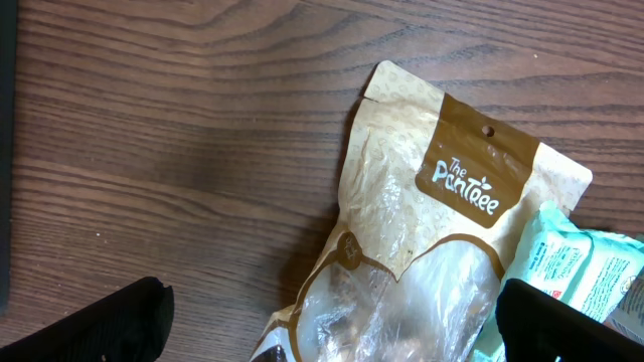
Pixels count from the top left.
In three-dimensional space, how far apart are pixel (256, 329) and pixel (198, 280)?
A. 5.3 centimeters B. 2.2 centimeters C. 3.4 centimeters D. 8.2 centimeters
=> A
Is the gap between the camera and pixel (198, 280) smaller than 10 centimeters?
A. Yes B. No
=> B
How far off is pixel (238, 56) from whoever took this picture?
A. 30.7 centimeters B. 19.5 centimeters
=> B
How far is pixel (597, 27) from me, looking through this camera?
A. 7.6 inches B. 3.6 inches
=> A
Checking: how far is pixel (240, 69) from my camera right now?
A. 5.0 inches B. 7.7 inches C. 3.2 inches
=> B
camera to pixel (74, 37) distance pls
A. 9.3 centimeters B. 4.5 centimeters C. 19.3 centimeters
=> C
